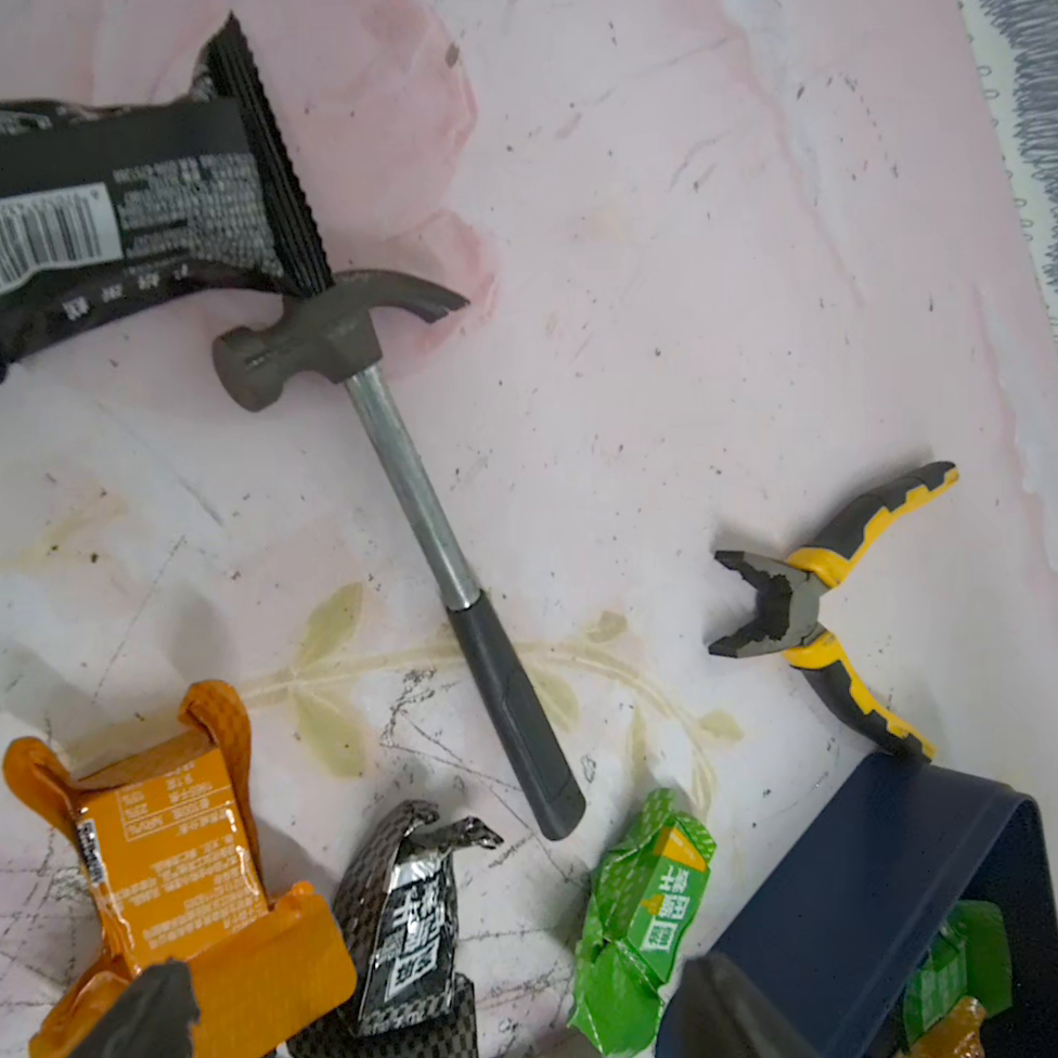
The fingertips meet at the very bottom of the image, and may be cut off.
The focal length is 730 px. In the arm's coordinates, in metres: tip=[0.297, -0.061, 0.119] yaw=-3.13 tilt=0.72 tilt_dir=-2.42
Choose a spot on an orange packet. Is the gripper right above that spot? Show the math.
Orange packet: pixel (188, 867)
Spot straight below the gripper: (231, 820)
Gap right in the picture ≈ -0.010 m
Gap up in the picture ≈ -0.008 m
Picture right, in the arm's axes = (cos(yaw), sin(yaw)) = (cos(-3.13), sin(-3.13)) = (-1.000, -0.012)
Picture up, in the arm's axes = (-sin(yaw), cos(yaw)) = (0.012, -1.000)
Move = gap right × picture right + gap up × picture up = -0.010 × (-1.000, -0.012) + (-0.008) × (0.012, -1.000) = (0.010, 0.008) m
New position = tip + move = (0.297, -0.061) + (0.010, 0.008) = (0.307, -0.053) m
Distance to move = √(0.010² + 0.008²) = 0.013 m
Lined up (within 0.02 m)? 0.013 < 0.02, so yes
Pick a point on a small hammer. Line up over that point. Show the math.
Small hammer: pixel (425, 519)
Spot straight below the gripper: (231, 820)
Gap right in the picture ≈ 0.053 m
Gap up in the picture ≈ 0.065 m
Picture right, in the arm's axes = (cos(yaw), sin(yaw)) = (cos(-3.13), sin(-3.13)) = (-1.000, -0.012)
Picture up, in the arm's axes = (-sin(yaw), cos(yaw)) = (0.012, -1.000)
Move = gap right × picture right + gap up × picture up = 0.053 × (-1.000, -0.012) + 0.065 × (0.012, -1.000) = (-0.052, -0.066) m
New position = tip + move = (0.297, -0.061) + (-0.052, -0.066) = (0.245, -0.127) m
Distance to move = √((-0.052)² + (-0.066)²) = 0.084 m
Lined up to begin with (within 0.02 m)? 0.084 ≥ 0.02, so no
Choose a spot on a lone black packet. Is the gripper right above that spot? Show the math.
Lone black packet: pixel (88, 216)
Spot straight below the gripper: (231, 820)
Gap right in the picture ≈ -0.030 m
Gap up in the picture ≈ 0.115 m
Picture right, in the arm's axes = (cos(yaw), sin(yaw)) = (cos(-3.13), sin(-3.13)) = (-1.000, -0.012)
Picture up, in the arm's axes = (-sin(yaw), cos(yaw)) = (0.012, -1.000)
Move = gap right × picture right + gap up × picture up = -0.030 × (-1.000, -0.012) + 0.115 × (0.012, -1.000) = (0.031, -0.115) m
New position = tip + move = (0.297, -0.061) + (0.031, -0.115) = (0.328, -0.176) m
Distance to move = √(0.031² + (-0.115)²) = 0.119 m
Lined up (within 0.02 m)? 0.119 ≥ 0.02, so no
